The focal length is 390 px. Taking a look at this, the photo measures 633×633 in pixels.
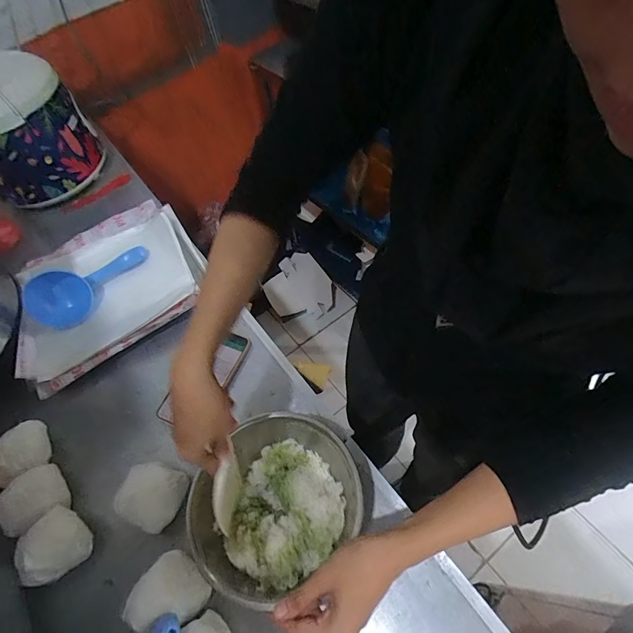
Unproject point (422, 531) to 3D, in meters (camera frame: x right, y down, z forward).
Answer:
(0.098, 0.200, 0.360)

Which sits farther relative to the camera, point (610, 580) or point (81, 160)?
point (610, 580)

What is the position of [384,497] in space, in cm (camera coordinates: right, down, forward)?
(8.5, 22.6, 48.2)

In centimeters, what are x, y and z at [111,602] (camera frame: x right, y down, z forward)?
(-24.6, 34.3, 46.5)

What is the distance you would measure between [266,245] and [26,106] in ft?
2.29

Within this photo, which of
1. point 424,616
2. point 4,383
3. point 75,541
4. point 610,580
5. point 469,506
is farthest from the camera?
point 610,580

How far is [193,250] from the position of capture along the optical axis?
2.441ft

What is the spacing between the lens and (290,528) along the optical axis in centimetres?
43.0

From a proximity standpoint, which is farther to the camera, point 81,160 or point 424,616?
point 81,160

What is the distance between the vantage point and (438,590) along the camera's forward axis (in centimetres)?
43.1

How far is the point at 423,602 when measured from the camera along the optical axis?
42.8 cm

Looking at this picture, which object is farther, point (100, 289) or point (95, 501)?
point (100, 289)

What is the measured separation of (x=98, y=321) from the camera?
0.66m

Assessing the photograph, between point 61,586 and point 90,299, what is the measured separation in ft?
1.38

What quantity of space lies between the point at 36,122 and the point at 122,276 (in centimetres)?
35.2

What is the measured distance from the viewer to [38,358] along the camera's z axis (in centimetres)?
62.7

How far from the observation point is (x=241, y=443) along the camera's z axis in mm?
496

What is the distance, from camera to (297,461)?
0.49 metres

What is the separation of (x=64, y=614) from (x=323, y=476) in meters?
0.35

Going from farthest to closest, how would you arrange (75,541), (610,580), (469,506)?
(610,580), (75,541), (469,506)

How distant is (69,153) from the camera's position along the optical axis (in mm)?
836

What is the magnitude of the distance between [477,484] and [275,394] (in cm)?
30.3

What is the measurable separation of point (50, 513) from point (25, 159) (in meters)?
0.67
